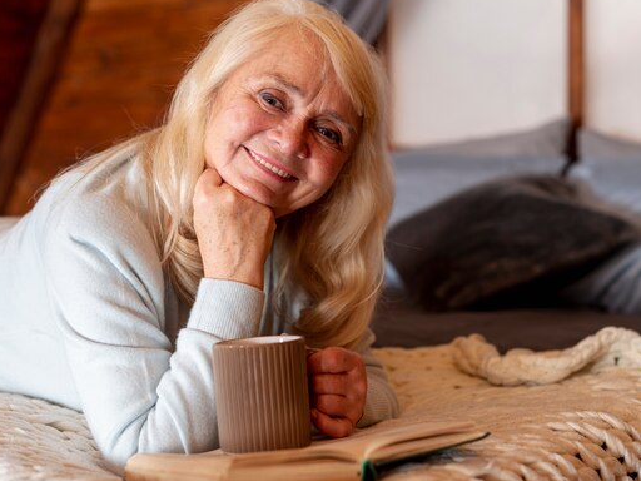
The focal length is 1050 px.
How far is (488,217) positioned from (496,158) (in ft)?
1.63

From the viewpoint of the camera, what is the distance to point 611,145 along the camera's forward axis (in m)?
2.81

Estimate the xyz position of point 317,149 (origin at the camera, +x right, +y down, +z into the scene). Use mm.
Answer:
(-4, -116, 1338)

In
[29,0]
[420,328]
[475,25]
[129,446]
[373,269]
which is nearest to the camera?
[129,446]

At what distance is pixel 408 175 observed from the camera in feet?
9.32

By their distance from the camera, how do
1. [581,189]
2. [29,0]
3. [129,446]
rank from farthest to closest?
[29,0] → [581,189] → [129,446]

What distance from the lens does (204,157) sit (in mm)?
1359

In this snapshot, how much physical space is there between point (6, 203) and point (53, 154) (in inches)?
12.9

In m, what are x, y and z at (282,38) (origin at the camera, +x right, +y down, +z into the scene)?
(-0.05, -0.26, 1.35)

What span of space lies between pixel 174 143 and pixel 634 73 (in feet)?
6.18

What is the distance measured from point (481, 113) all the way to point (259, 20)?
1.93 m

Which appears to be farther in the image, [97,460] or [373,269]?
[373,269]

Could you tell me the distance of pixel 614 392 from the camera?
4.58 ft

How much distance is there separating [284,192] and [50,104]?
3.28m

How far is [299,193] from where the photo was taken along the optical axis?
53.2 inches

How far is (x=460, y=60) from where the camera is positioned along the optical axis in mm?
3269

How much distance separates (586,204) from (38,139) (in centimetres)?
275

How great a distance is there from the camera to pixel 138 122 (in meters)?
3.97

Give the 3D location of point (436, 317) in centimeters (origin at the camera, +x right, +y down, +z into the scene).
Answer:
(24, 16, 219)

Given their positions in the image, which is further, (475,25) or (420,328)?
(475,25)

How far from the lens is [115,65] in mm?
4118

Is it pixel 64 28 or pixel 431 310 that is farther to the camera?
pixel 64 28

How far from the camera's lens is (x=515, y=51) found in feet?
10.3
